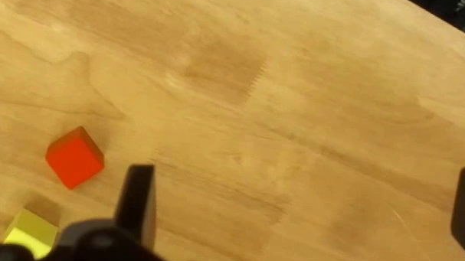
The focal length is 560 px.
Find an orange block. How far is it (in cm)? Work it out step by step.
Position in the image: (75, 158)
Edges: (60, 137), (89, 177)
Span in the image = √((89 − 60)² + (177 − 137)²) = 49 px
Real span ≈ 3.7 cm
Distance = focal length × real span ÷ span in the image = 560 × 3.7 ÷ 49 = 42.3 cm
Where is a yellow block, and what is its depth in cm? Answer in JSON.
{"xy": [27, 229], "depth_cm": 44.1}
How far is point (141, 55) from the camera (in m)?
0.44
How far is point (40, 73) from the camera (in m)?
0.43
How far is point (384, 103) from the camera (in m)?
0.49
